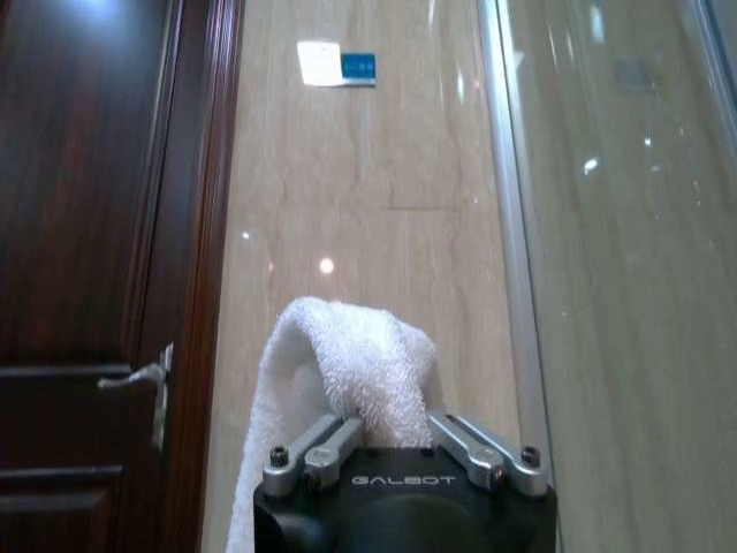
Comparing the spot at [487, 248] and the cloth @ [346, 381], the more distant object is the spot at [487, 248].
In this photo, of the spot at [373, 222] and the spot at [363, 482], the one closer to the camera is the spot at [363, 482].
